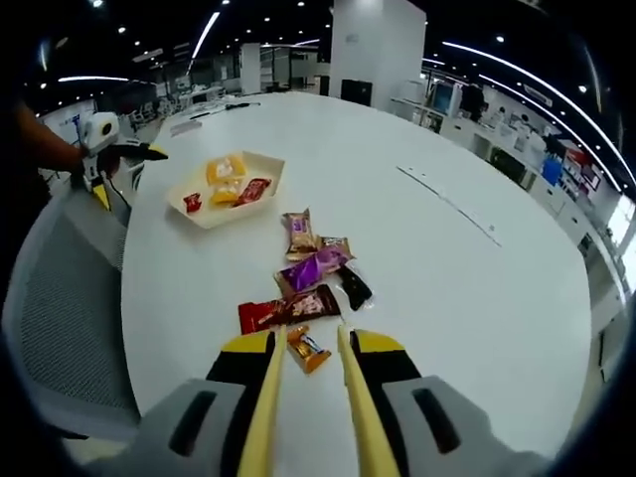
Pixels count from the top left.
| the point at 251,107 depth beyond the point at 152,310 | 76.9cm |
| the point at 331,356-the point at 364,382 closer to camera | the point at 364,382 |
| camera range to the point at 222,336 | 17.5cm |
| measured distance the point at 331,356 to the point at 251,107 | 120.3cm |
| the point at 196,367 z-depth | 14.9cm |
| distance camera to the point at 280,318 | 18.3cm |
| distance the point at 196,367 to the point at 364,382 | 17.0cm |
